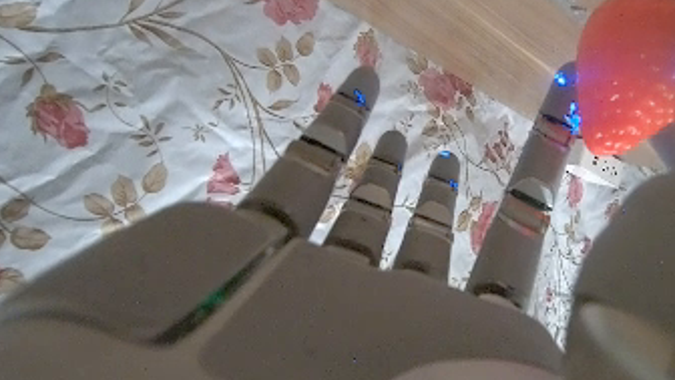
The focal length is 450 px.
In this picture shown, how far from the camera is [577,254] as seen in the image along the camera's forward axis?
74.3cm

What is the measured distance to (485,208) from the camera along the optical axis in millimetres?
598

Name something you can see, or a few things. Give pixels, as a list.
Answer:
- red ball [635, 61]

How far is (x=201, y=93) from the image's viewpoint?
0.447 m

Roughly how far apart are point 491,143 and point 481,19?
0.262 meters

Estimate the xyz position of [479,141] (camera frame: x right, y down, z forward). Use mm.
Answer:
(196, -62, 593)

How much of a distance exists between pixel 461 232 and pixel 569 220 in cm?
29.2

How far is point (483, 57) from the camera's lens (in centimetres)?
46.6

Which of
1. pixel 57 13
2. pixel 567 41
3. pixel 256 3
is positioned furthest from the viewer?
pixel 256 3

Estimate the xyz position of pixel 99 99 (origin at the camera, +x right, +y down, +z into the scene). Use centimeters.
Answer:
(-18.1, -6.9, 42.5)

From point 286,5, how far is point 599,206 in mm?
632

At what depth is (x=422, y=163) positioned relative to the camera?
0.544 meters

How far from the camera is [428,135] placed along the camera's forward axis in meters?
0.548

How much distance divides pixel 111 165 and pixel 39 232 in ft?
0.211

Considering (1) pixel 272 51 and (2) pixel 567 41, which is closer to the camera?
(2) pixel 567 41

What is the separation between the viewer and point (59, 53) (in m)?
0.416

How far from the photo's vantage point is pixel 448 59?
0.518m
